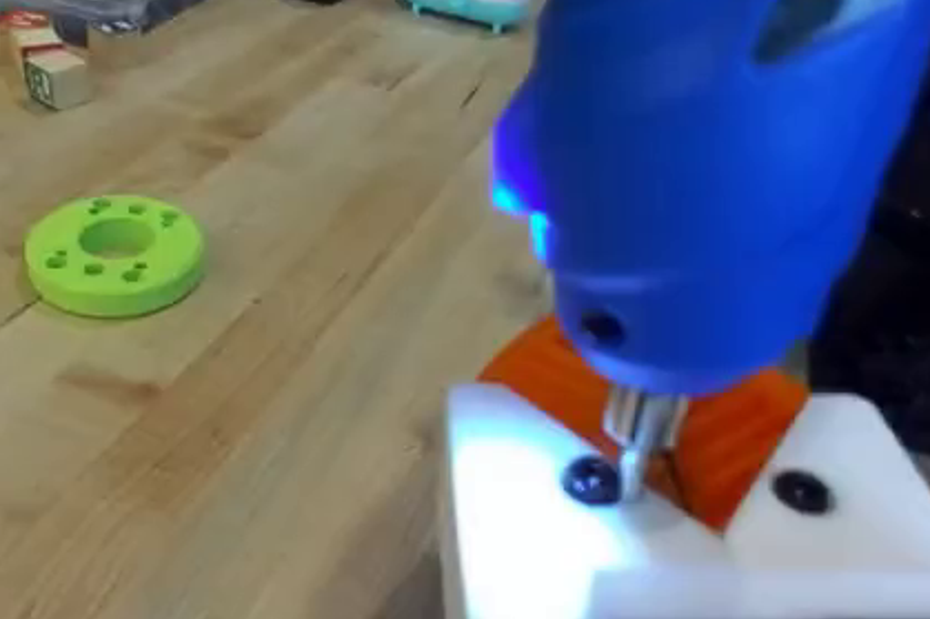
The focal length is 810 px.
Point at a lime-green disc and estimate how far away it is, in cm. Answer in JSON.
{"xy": [114, 251], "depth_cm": 43.8}
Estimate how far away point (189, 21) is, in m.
0.718
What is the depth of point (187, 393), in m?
0.371
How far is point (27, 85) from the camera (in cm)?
56.0
